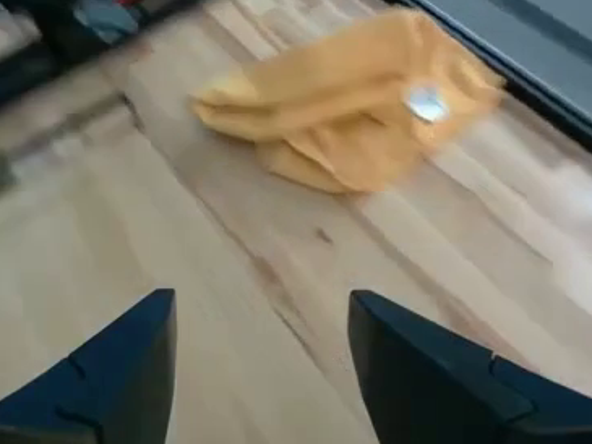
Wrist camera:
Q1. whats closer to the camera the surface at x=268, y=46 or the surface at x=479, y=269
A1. surface at x=479, y=269

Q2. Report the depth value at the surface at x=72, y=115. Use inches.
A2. 24

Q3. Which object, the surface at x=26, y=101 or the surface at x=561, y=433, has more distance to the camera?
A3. surface at x=26, y=101

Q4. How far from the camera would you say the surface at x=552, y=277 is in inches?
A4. 20

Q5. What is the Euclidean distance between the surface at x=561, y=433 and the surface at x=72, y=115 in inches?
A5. 25

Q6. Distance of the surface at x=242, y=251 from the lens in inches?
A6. 21

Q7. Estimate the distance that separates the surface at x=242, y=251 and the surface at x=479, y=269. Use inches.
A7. 9

